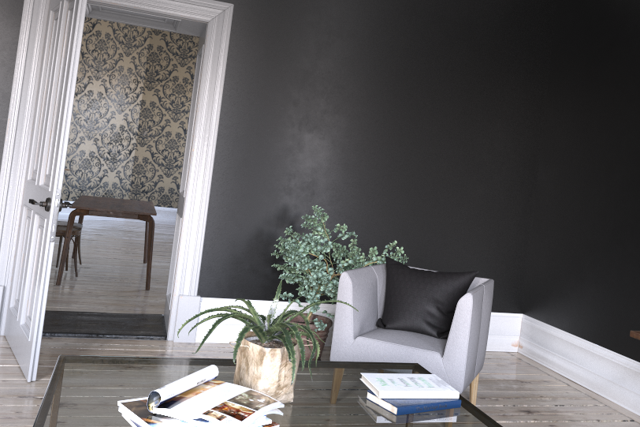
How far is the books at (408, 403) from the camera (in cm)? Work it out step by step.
Opposite edges: (367, 398), (459, 407)
Actual size ~ 33.3 cm
Size in pixels = sqrt((459 - 367)**2 + (407 - 398)**2) = 92 px
Focal length ~ 700 px
Distance from the camera = focal length * actual size / size in pixels = 700 * 33.3 / 92 = 253.4 cm
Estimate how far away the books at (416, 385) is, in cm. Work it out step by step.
Opposite edges: (366, 385), (452, 387)
Actual size ~ 31.8 cm
Size in pixels = sqrt((452 - 366)**2 + (387 - 385)**2) = 86 px
Distance from the camera = focal length * actual size / size in pixels = 700 * 31.8 / 86 = 258.8 cm
